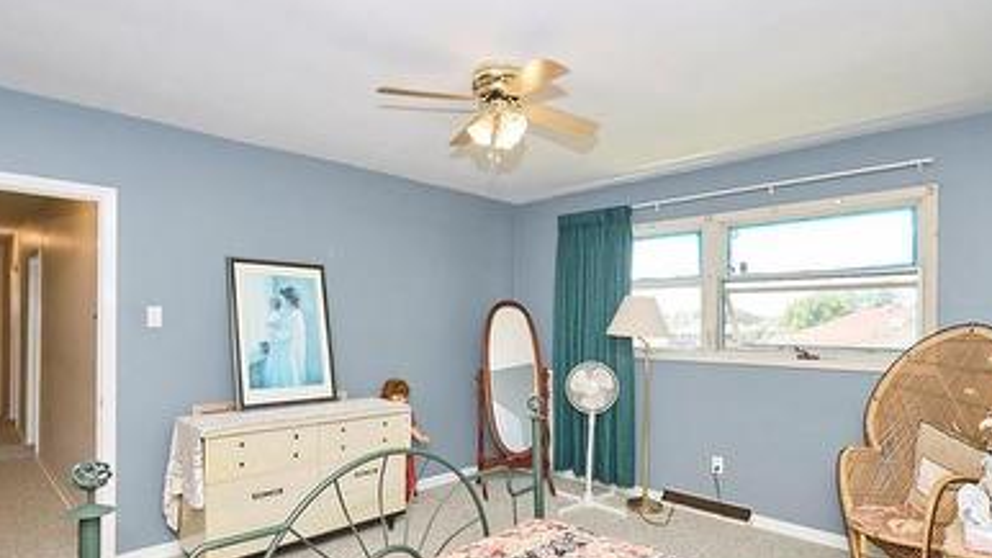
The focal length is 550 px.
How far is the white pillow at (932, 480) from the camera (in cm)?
261.9
